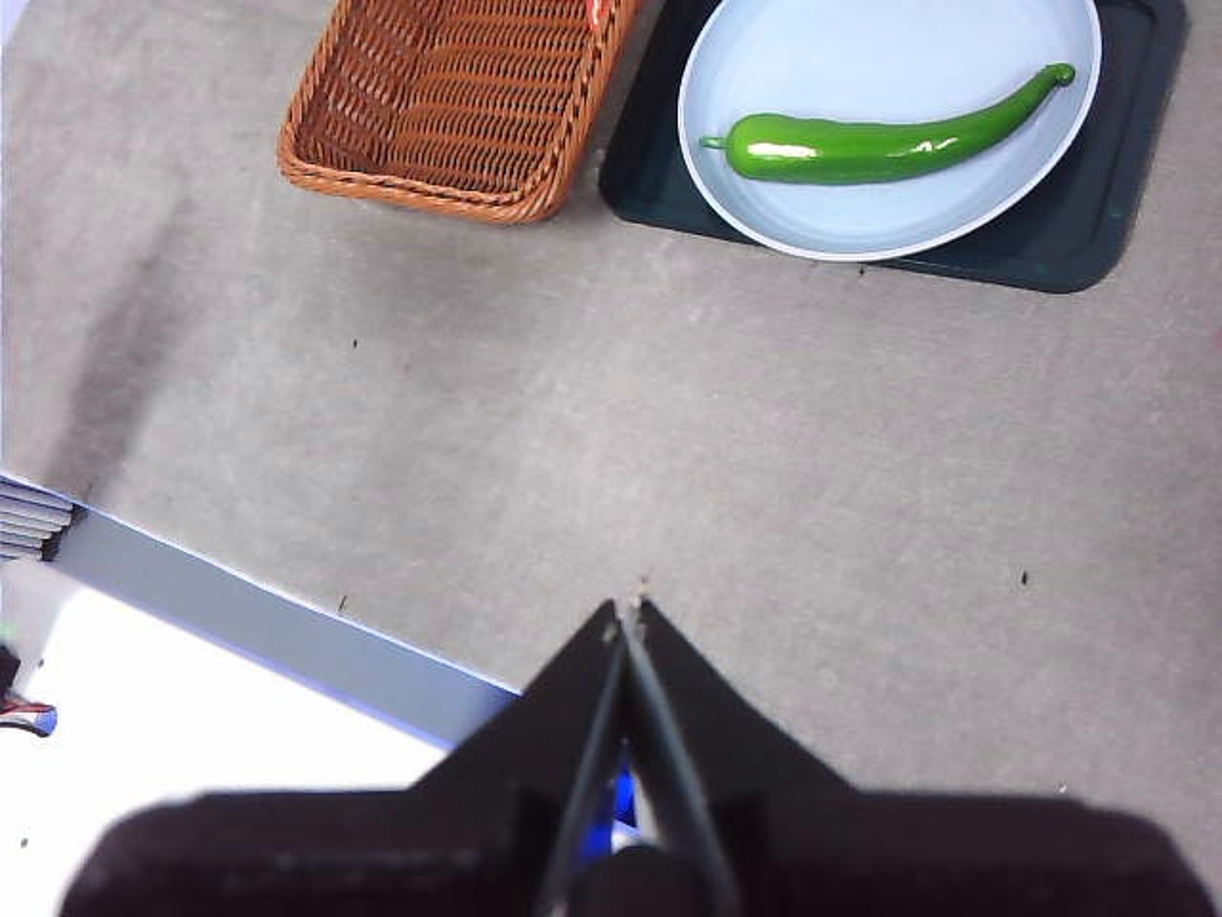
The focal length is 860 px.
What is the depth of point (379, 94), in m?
0.538
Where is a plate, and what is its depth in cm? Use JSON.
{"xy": [764, 79], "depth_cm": 46.4}
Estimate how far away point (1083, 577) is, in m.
0.363
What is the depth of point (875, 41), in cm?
45.1
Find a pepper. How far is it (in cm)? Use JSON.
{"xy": [883, 146], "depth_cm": 40.9}
